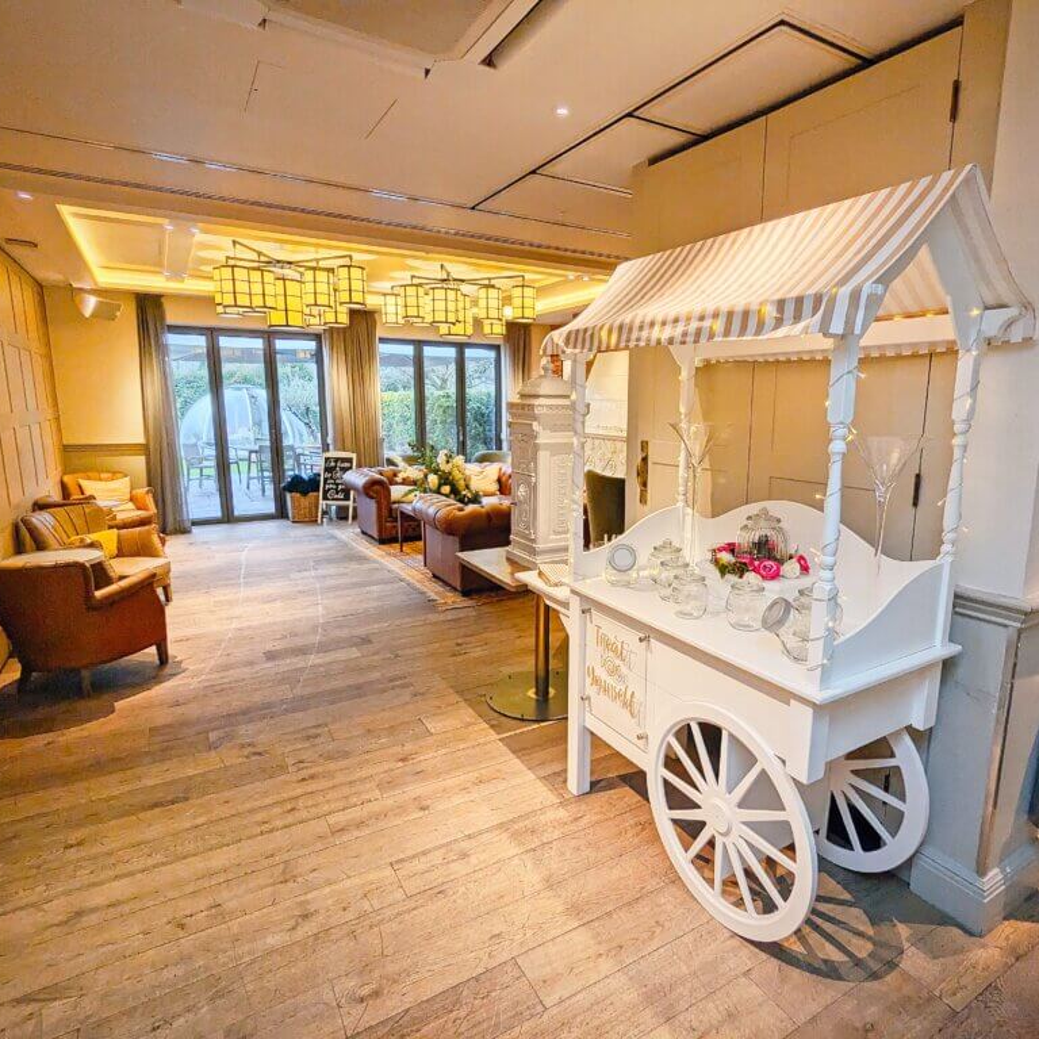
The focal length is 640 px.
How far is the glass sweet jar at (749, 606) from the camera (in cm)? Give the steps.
Edge pixels: (749, 575), (749, 631)
Real size ~ 17.7 cm
Size in pixels = 631 - 575 = 56 px
Distance = focal length * real size / size in pixels = 640 * 17.7 / 56 = 202.3 cm
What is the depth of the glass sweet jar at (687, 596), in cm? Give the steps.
Edge pixels: (689, 567), (689, 618)
Real size ~ 17.0 cm
Size in pixels = 618 - 567 = 51 px
Distance = focal length * real size / size in pixels = 640 * 17.0 / 51 = 213.3 cm
